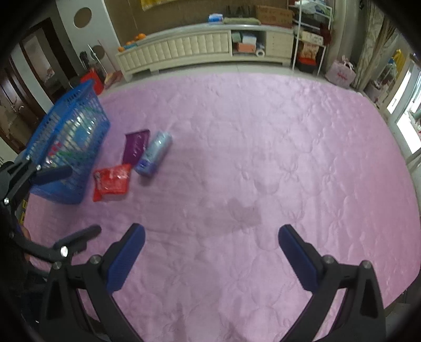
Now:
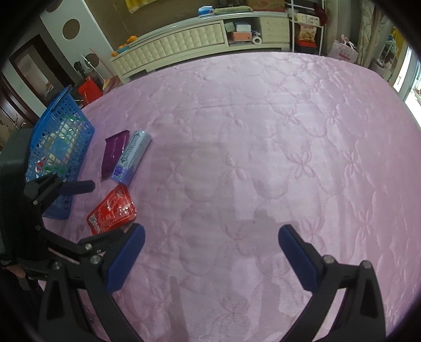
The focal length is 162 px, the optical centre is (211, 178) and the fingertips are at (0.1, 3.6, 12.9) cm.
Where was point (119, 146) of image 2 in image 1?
[140, 143]
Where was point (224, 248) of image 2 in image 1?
[231, 227]
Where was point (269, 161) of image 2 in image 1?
[266, 167]
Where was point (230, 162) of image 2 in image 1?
[237, 165]
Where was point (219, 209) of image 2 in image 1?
[229, 198]
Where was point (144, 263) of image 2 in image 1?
[163, 241]
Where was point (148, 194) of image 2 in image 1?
[170, 185]
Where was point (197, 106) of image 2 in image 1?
[211, 117]
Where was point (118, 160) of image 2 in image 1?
[141, 155]
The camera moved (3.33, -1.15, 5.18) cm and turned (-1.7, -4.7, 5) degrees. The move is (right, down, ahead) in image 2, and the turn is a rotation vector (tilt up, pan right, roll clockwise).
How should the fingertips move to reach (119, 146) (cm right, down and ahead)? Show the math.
Match in image 1: (140, 143)
Lens distortion: too large to triangulate
Depth by eye ≈ 21.8 cm
Right of the camera ≈ -14.4 cm
Down from the camera ≈ -5.0 cm
Offset = (right, down, depth) − fingertips = (-14.4, -5.0, 21.8) − (0.1, 3.6, 12.9) = (-14.5, -8.6, 8.9) cm
Between the fingers? no
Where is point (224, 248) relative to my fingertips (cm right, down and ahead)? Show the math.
Match in image 1: (231, 227)
Lens distortion: small
Without the rotation = (231, 227) rotated by (1.7, 4.7, -5) degrees = (248, 220)
Disparity in y = 220 − 248 = -28 px
Pixels from centre = 220 − 178 = 42 px
Depth = (focal length × move down − pixels from centre × move ahead) ÷ disparity = (162 × (-1.15) − 42 × 5.18) ÷ (-28) = (-186.3 − 217.56) ÷ (-28) = -403.86 ÷ (-28) = 14.4 cm
Right of the camera ≈ 1.2 cm
Down from the camera ≈ 6.7 cm
Offset = (right, down, depth) − fingertips = (1.2, 6.7, 14.4) − (0.1, 3.6, 12.9) = (1.1, 3.1, 1.5) cm
Between the fingers? no
